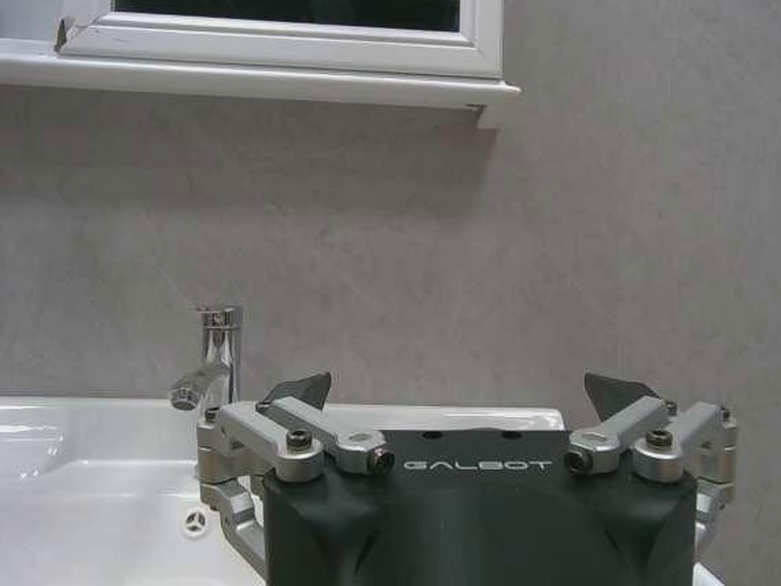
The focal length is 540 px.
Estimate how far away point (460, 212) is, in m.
0.695
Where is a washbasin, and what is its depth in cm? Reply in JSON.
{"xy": [102, 509], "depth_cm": 52.9}
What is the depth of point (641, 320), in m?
0.702
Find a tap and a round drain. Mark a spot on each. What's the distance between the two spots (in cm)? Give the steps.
Tap: at (224, 321), depth ~ 57.6 cm
Round drain: at (196, 516), depth ~ 53.4 cm
Difference across the image ~ 19.1 cm
Depth difference = 57.6 - 53.4 = 4.2 cm
Total distance = sqrt(difference across the image**2 + depth difference**2) = sqrt(19.1**2 + 4.2**2) = 19.6 cm
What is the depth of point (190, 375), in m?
0.514
